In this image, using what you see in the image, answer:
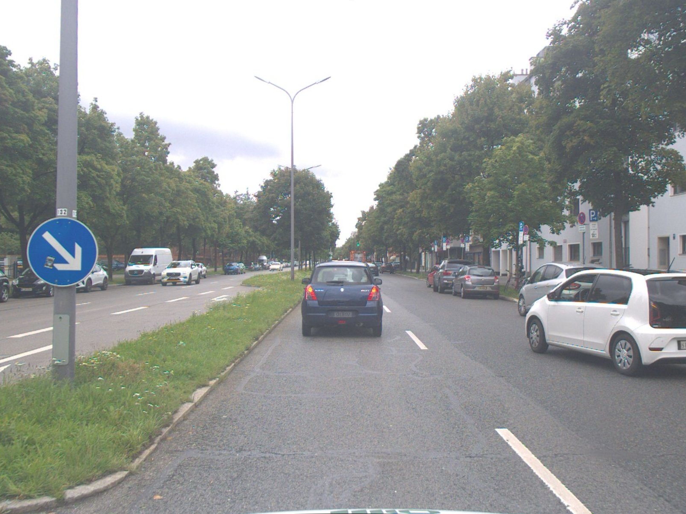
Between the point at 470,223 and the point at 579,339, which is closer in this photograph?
the point at 579,339

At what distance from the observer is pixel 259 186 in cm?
5949

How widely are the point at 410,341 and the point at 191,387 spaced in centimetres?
653

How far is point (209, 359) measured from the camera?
924 centimetres

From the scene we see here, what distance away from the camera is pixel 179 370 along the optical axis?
8.17 m

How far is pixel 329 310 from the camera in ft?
44.2

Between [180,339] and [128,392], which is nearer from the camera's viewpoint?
[128,392]

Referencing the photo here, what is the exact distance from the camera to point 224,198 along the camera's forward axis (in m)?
79.5

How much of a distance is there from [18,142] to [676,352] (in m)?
29.0

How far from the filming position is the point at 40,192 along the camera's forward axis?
117ft

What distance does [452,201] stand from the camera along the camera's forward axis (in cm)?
4348

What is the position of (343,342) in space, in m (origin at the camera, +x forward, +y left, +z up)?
(13.32, -0.02, -1.57)

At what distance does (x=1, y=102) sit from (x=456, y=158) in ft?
73.9

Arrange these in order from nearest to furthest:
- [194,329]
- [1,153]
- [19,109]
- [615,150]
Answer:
1. [194,329]
2. [615,150]
3. [1,153]
4. [19,109]

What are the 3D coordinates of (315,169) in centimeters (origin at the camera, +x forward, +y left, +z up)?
(6631, 264, 802)

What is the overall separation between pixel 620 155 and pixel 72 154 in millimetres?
28427

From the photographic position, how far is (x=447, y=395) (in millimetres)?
8065

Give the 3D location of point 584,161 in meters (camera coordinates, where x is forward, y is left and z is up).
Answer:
(20.03, -7.01, 2.64)

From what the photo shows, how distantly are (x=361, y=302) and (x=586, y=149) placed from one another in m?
11.8

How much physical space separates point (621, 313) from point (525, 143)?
2845 centimetres

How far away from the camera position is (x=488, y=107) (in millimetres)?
38757

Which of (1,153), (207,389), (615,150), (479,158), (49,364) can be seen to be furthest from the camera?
(479,158)
